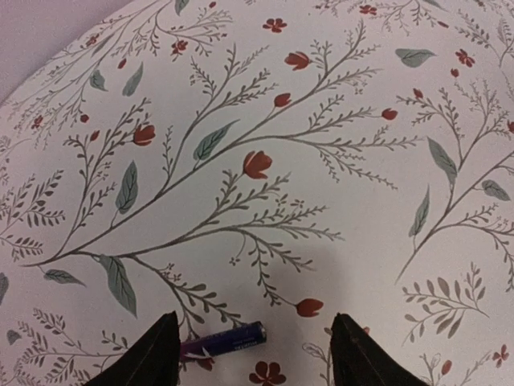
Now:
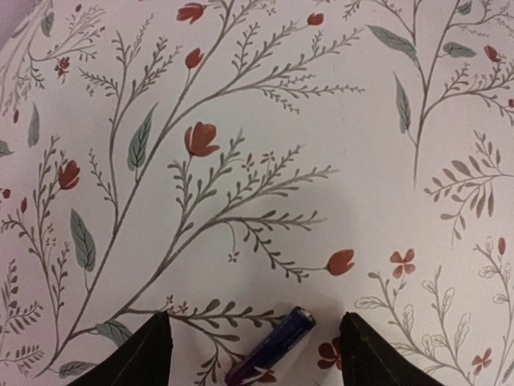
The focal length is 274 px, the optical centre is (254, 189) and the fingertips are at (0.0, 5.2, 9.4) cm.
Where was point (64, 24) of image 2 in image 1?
[195, 12]
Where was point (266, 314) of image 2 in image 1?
[234, 315]
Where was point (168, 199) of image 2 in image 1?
[210, 195]
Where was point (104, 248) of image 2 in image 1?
[142, 203]
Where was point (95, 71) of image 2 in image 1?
[203, 67]
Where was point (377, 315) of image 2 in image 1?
[313, 363]
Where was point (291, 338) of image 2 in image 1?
[242, 341]
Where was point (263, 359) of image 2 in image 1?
[213, 345]
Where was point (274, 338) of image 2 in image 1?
[229, 334]
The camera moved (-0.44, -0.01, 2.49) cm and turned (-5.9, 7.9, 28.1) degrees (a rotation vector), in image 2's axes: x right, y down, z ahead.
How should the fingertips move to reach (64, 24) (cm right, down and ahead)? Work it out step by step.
In image 1: (195, 12)
Lens distortion: too large to triangulate
Depth ≈ 13.6 cm
Right of the camera ≈ -13.3 cm
Down from the camera ≈ -11.5 cm
From the fingertips = (right, down, depth) - fingertips = (-13.3, -11.5, 13.6) - (0.0, 5.2, 9.4) = (-13.3, -16.7, 4.2) cm
Between the fingers? no
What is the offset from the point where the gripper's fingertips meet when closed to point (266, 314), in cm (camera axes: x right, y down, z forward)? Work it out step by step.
In image 1: (234, 315)
Lens distortion: small
Corrected for the turn = (234, 315) rotated by (5.9, -7.9, -28.1) degrees = (252, 287)
Disparity in y = 287 - 314 = -27 px
Pixels from centre = 287 - 189 = 98 px
Depth = (focal length × move down - pixels from centre × move ahead) / disparity = (274 × (-0.01) - 98 × 2.49) / (-27) = (-2.74 - 244.02) / (-27) = -246.76 / (-27) = 9.1 cm
Right of the camera ≈ 0.4 cm
Down from the camera ≈ 4.5 cm
From the fingertips = (right, down, depth) - fingertips = (0.4, 4.5, 9.1) - (0.0, 5.2, 9.4) = (0.4, -0.7, -0.3) cm
Between the fingers? yes
